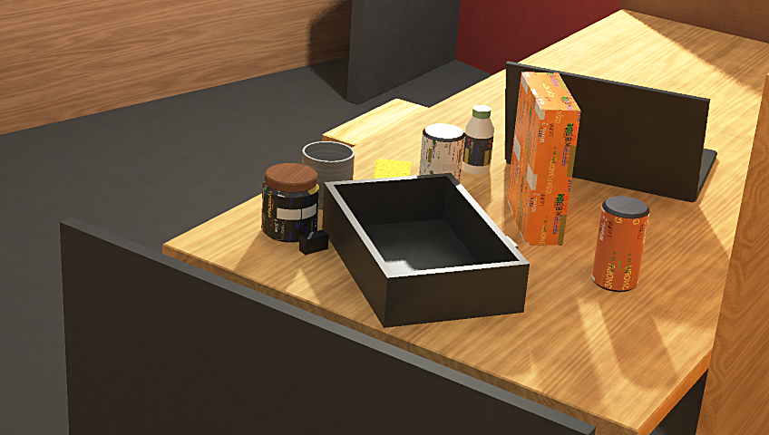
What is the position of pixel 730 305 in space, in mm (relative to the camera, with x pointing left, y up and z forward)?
(-374, -96, 1472)

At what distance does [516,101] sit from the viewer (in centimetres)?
220.8

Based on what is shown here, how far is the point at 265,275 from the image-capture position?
189.3 centimetres

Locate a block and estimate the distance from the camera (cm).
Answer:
[314,242], 195.7 cm

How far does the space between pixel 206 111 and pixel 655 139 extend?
111.97 inches

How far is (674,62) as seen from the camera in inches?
112.06

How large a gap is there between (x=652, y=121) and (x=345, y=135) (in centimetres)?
195.8

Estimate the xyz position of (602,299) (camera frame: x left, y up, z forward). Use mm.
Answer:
(-303, -114, 1894)

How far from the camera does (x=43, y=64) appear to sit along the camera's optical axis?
14.759ft

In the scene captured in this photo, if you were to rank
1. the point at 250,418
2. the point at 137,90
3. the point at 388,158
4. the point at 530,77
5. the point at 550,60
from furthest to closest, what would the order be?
the point at 137,90 > the point at 550,60 > the point at 388,158 > the point at 530,77 > the point at 250,418

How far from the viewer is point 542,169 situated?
197.9 centimetres

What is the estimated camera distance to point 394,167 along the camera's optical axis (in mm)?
2195

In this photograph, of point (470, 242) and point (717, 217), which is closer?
point (470, 242)

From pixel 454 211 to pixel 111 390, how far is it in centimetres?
56.7

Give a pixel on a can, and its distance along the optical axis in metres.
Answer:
[620,244], 1.879 metres

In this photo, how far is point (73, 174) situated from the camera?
424.2 centimetres

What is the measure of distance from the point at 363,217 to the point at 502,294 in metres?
0.308

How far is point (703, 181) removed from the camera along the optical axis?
2260 mm

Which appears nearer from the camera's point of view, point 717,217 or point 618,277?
point 618,277
